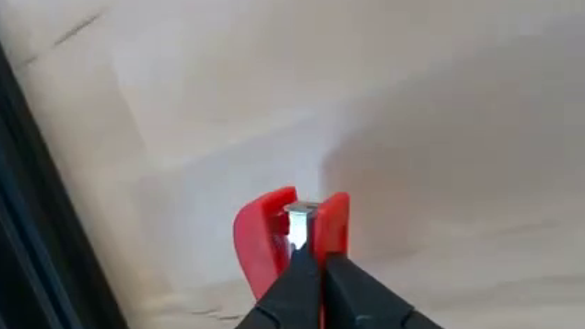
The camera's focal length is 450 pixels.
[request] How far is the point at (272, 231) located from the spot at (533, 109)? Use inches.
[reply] Approximately 2.8 in.
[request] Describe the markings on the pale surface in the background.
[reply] The surface has faint, darker streaks and blotches on it.
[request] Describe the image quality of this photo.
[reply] Blurry and low resolution
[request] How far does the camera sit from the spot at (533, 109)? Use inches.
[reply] 4.5 in.
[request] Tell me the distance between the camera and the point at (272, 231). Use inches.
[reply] Estimated at 4.7 in.
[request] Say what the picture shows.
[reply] A gripper with red fingertips and dark arms holds a small shiny metallic item in front of a pale, streaked surface, with a dark edge on the left.
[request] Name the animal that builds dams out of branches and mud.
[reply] The beaver
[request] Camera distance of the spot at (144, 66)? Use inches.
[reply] Roughly 6.4 in from the viewpoint.
